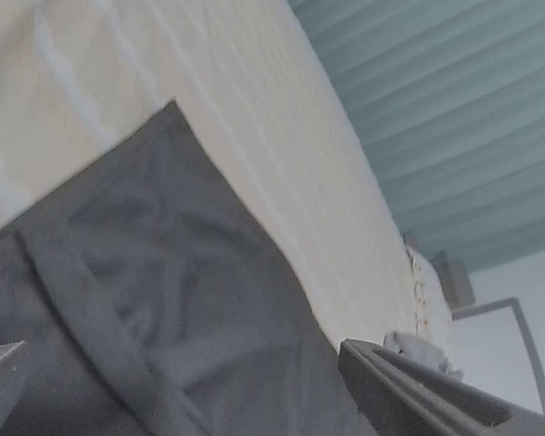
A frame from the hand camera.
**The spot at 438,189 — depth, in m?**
1.693 m

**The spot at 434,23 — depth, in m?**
1.316 m

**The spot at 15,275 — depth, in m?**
0.114 m

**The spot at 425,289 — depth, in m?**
1.266 m

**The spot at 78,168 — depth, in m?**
0.163 m

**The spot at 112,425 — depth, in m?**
0.135 m

